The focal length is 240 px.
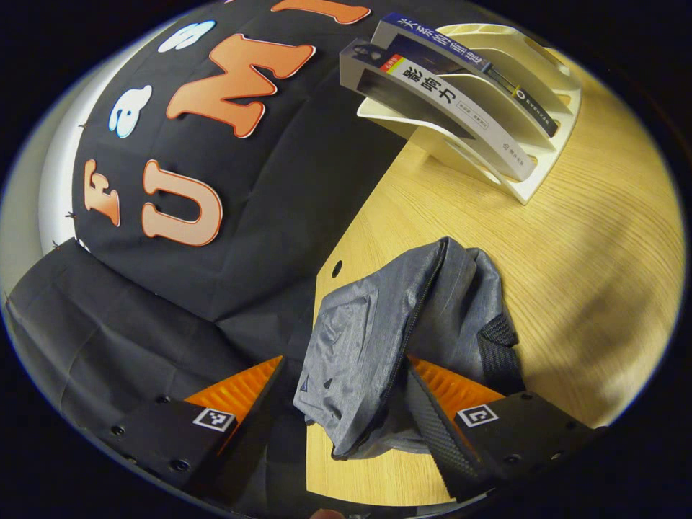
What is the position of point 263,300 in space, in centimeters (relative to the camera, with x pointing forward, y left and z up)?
(91.9, 35.0, -19.9)

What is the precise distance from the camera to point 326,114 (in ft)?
1.716

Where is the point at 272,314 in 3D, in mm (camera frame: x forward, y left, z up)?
(974, 332, -282)

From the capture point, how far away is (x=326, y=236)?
778mm

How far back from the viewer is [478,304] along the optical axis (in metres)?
0.192

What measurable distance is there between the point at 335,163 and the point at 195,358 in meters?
1.000

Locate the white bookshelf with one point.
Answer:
[527,115]

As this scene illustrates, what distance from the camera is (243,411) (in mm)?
71

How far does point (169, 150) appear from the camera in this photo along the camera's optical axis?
1.534 ft

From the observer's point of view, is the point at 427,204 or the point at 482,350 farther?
the point at 427,204

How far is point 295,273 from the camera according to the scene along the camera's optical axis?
854 mm

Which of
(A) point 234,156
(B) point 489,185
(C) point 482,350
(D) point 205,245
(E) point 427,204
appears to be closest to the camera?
(C) point 482,350

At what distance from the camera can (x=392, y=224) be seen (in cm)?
48.5

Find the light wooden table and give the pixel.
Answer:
(599, 252)

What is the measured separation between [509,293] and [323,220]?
62.8cm

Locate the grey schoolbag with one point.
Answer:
(375, 339)

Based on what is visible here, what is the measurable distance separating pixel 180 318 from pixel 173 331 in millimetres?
88

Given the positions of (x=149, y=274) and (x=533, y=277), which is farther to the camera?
(x=149, y=274)

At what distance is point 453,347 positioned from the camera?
0.186 meters

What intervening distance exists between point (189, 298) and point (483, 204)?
111.2 cm
